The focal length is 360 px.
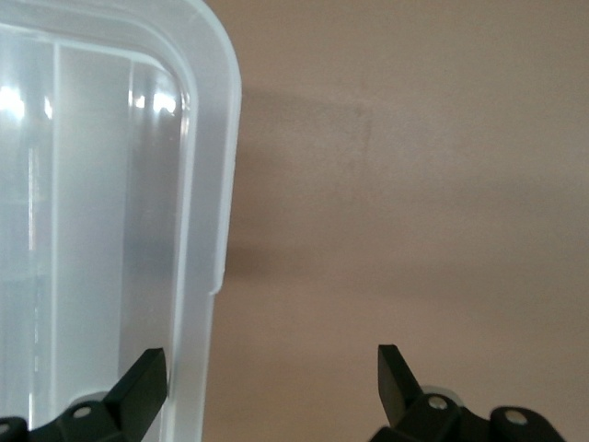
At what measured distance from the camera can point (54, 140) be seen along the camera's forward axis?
0.225 metres

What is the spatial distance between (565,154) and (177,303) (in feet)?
1.197

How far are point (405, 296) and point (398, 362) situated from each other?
0.222m

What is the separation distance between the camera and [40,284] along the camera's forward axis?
0.238 m

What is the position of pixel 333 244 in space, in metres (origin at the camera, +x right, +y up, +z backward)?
(0.033, -0.020, -0.325)

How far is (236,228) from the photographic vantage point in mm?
313

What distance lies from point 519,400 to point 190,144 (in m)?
0.428

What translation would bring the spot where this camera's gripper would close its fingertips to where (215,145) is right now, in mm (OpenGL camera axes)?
(-22, 91, 18)

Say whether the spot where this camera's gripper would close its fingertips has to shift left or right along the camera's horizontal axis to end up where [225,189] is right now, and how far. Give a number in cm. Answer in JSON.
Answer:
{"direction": "left", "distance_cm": 1.9}

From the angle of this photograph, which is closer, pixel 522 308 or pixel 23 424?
pixel 23 424

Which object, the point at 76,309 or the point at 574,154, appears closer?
the point at 76,309

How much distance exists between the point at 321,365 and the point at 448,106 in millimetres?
267

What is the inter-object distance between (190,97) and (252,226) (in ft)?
0.538

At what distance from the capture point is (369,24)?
290 mm

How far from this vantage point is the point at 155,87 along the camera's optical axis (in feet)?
0.744

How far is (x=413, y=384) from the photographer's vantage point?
4.60 inches

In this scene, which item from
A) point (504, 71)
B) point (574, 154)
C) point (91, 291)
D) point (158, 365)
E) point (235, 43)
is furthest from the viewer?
point (574, 154)

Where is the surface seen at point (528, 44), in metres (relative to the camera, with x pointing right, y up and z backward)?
(0.202, 0.155, -0.307)

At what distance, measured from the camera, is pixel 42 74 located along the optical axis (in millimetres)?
216

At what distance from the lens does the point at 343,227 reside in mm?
323

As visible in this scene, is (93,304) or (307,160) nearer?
(93,304)

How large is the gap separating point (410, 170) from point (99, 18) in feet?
0.832

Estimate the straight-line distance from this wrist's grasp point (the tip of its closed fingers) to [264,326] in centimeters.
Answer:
17.5

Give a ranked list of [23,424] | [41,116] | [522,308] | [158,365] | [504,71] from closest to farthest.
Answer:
[23,424]
[158,365]
[41,116]
[504,71]
[522,308]

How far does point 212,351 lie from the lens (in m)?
0.333

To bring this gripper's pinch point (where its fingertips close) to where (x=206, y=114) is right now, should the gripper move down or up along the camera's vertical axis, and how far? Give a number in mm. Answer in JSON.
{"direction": "up", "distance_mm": 104}

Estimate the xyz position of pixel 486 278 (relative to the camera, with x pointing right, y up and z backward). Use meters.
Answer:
(0.186, -0.055, -0.347)
